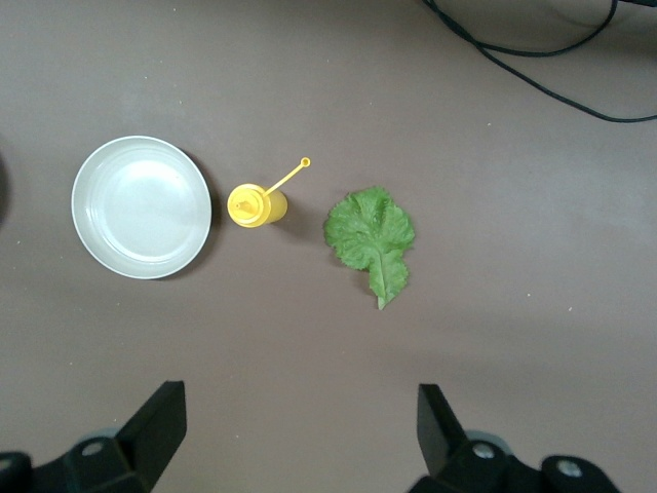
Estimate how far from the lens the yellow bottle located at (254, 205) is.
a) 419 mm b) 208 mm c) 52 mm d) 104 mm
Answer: a
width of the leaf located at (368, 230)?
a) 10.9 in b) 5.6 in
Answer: b
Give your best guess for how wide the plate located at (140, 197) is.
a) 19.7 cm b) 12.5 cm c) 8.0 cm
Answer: a
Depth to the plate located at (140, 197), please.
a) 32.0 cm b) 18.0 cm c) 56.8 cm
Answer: c
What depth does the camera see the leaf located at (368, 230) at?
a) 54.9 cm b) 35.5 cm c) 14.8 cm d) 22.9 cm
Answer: a
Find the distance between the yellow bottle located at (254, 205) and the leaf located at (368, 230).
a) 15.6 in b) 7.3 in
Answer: b
